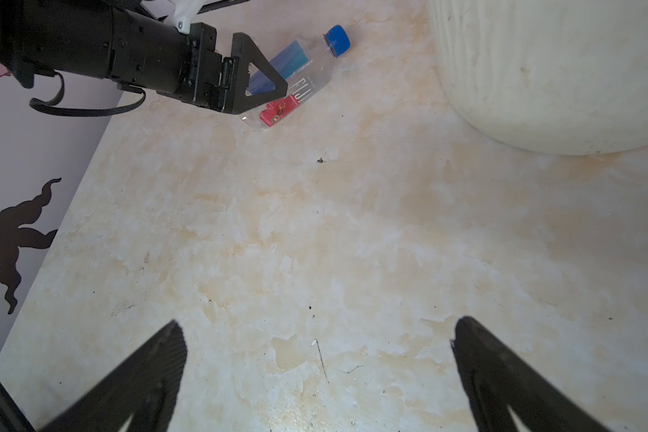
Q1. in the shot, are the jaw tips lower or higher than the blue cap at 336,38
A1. lower

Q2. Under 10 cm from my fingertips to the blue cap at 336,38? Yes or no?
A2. no

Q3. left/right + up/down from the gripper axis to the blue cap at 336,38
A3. right 1.8 cm / up 7.8 cm

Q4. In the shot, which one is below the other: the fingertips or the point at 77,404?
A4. the point at 77,404

